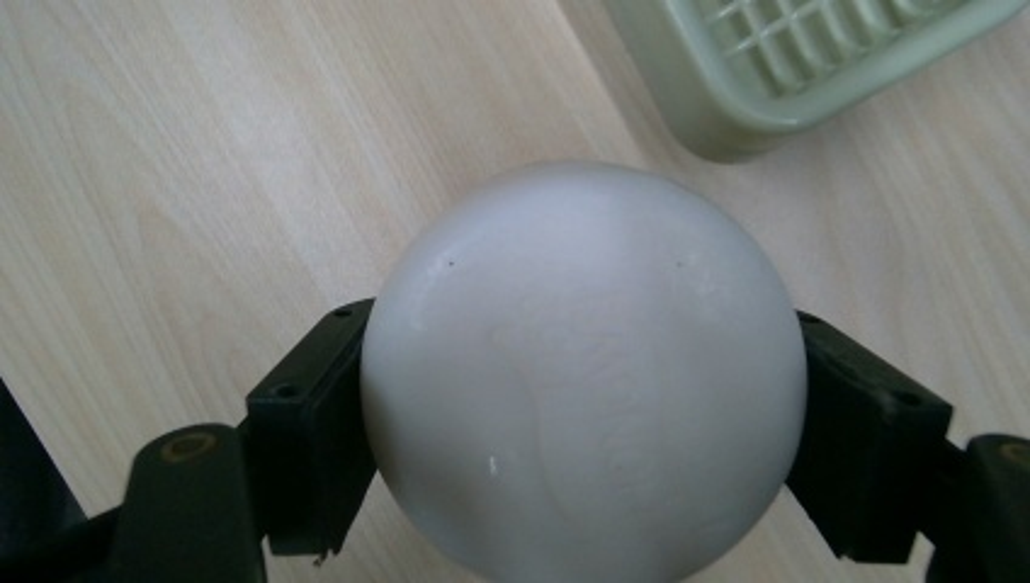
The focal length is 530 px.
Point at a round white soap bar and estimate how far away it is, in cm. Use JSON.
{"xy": [584, 358], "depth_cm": 6.6}
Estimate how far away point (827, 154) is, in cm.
15.3
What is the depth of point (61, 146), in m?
0.161
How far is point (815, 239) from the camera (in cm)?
15.5
